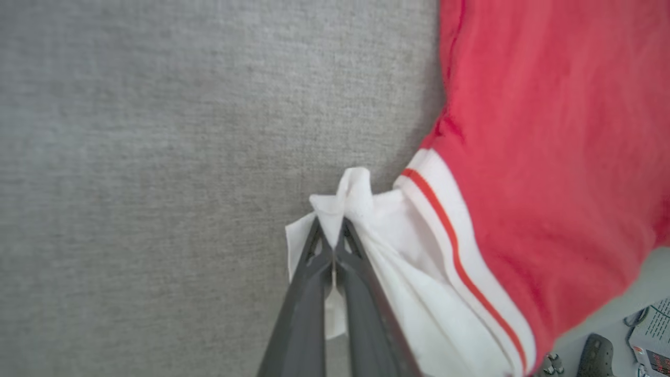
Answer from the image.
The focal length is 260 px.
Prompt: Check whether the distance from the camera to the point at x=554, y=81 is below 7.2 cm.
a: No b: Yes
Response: a: No

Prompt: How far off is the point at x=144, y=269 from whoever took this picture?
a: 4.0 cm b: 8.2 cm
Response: b: 8.2 cm

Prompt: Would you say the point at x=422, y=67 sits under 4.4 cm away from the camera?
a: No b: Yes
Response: a: No

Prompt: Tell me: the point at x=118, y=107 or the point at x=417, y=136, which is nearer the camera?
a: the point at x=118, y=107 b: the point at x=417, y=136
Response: a: the point at x=118, y=107

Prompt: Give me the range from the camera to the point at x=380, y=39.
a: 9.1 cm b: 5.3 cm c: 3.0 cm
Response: a: 9.1 cm

